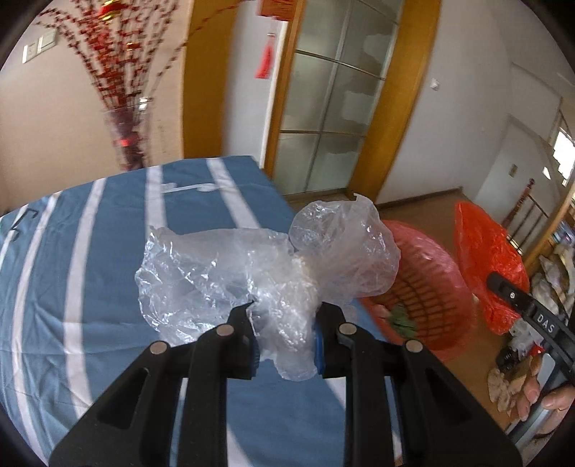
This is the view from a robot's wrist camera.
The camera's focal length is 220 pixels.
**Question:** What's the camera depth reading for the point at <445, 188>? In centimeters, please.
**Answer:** 240.1 cm

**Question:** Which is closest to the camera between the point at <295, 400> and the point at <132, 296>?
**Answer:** The point at <295, 400>

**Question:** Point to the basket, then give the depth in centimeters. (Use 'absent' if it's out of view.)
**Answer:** <428, 283>, 40.8 cm

